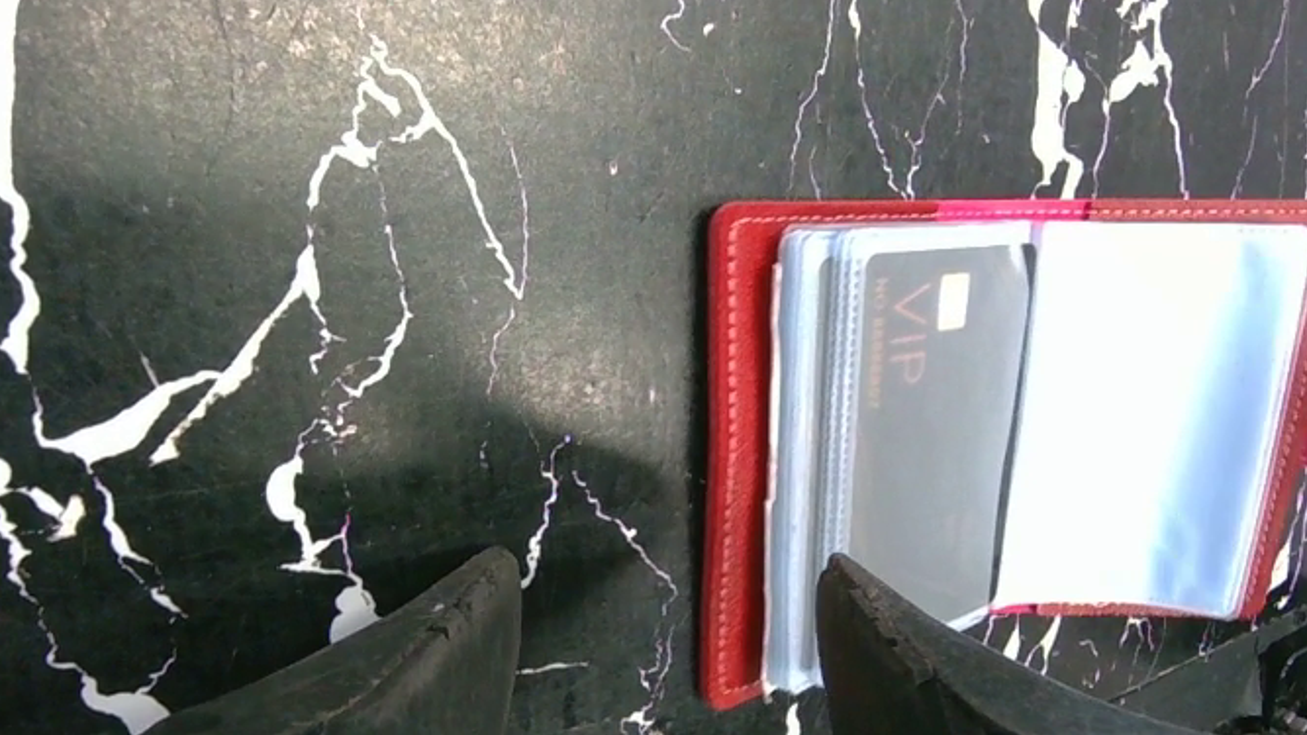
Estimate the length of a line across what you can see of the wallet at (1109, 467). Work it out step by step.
Actual size ~ 10.3 cm
Endpoints: (1107, 200), (1111, 612)
Size in pixels = sqrt((1111 - 1107)**2 + (612 - 200)**2) = 412 px
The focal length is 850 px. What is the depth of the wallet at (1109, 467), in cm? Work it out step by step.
Depth = focal length * actual size / size in pixels = 850 * 10.3 / 412 = 21.2 cm
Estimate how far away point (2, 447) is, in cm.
10.8
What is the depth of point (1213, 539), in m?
0.21
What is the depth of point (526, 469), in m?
0.15
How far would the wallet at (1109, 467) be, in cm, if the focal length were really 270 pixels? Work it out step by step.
Depth = focal length * actual size / size in pixels = 270 * 10.3 / 412 = 6.8 cm
